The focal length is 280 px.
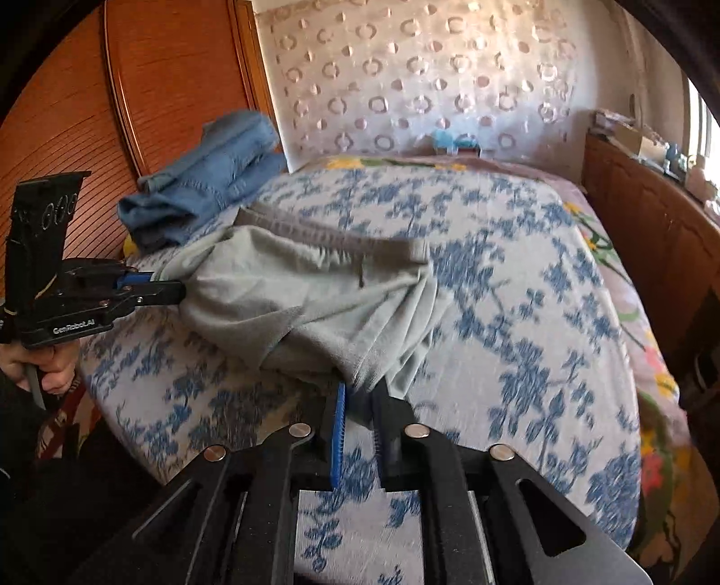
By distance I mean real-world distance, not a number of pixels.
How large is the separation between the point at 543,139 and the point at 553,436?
212.8 cm

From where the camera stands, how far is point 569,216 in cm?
27.9

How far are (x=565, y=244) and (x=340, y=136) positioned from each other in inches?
82.48

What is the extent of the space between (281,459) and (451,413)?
106 millimetres

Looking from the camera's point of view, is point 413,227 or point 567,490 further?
point 413,227

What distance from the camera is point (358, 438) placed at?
0.145 meters

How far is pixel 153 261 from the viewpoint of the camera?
35.6 cm

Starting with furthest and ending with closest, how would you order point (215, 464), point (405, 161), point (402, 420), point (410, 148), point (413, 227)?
point (410, 148) > point (405, 161) > point (413, 227) > point (402, 420) > point (215, 464)

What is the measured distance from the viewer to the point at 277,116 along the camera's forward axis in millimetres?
1836

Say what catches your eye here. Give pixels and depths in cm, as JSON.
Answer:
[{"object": "blue-flowered bed cover", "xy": [517, 279], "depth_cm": 20.6}]

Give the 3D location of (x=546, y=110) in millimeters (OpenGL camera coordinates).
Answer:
(1290, 1368, -1179)

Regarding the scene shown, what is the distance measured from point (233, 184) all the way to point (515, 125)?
195.5 cm

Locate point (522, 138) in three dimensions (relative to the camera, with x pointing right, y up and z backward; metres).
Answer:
(1.158, 1.211, -1.410)

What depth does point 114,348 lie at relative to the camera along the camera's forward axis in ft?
0.720

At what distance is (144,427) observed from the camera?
0.156m

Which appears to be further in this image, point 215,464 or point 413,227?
point 413,227

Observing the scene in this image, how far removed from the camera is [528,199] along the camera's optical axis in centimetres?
31.7

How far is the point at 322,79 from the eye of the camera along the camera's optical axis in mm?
1546
